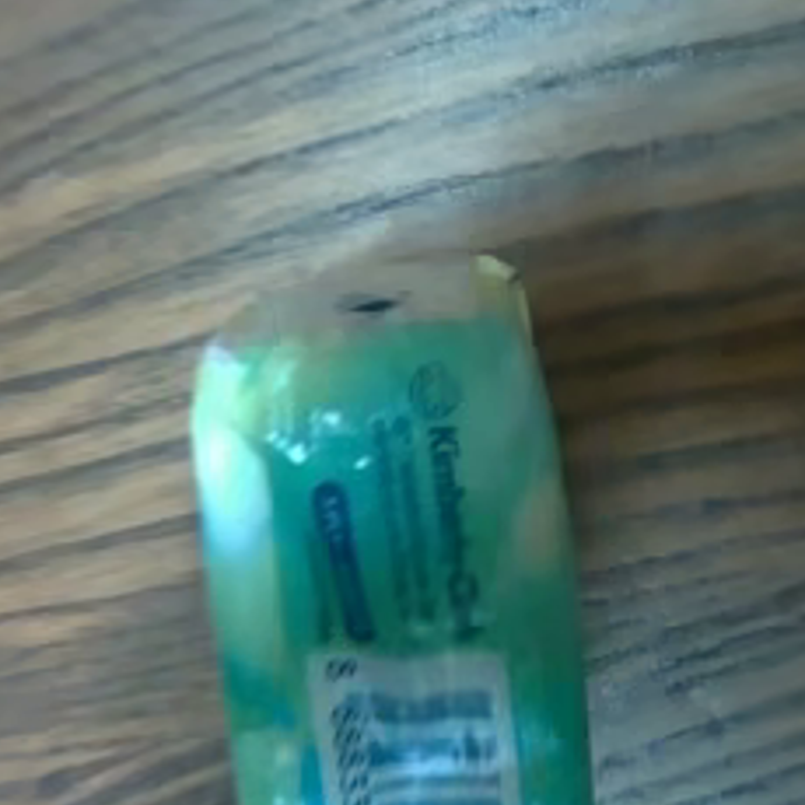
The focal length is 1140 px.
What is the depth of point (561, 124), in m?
0.130
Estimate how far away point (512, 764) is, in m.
0.089
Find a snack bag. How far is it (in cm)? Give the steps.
Pixel: (376, 449)
Endpoints: (223, 656), (574, 617)
Size in pixels = √((574 - 223)² + (656 - 617)²) = 353 px
True size ≈ 2.8 cm
Depth = focal length × true size / size in pixels = 1140 × 2.8 / 353 = 9.0 cm
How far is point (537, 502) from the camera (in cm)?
8.8
